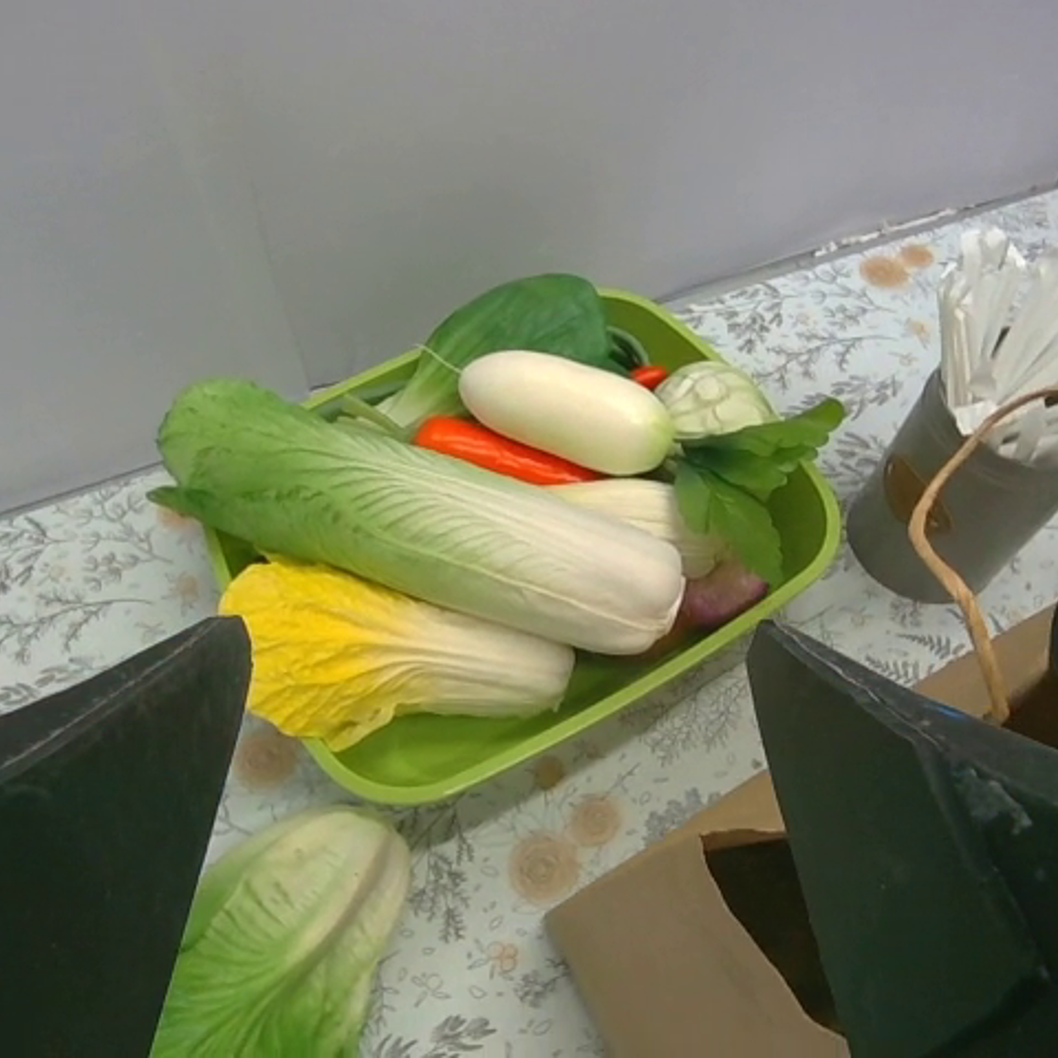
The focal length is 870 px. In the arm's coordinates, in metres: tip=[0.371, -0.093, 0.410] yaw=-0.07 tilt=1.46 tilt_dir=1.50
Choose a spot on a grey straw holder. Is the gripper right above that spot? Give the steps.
Grey straw holder: pixel (997, 501)
Going straight down, the gripper lands at: (498, 959)
Gap right in the picture: about 0.279 m
Gap up in the picture: about 0.219 m
Picture right, in the arm's axes = (cos(yaw), sin(yaw)) = (cos(-0.07), sin(-0.07)) = (0.998, -0.070)
Picture up, in the arm's axes = (-sin(yaw), cos(yaw)) = (0.070, 0.998)
Move = gap right * picture right + gap up * picture up = 0.279 * (0.998, -0.070) + 0.219 * (0.070, 0.998) = (0.294, 0.199) m
Goal = tip + move = (0.371, -0.093) + (0.294, 0.199) = (0.665, 0.106) m
Distance to move = sqrt(0.294^2 + 0.199^2) = 0.355 m
Lined up (within 0.02 m)? 0.355 >= 0.02, so no
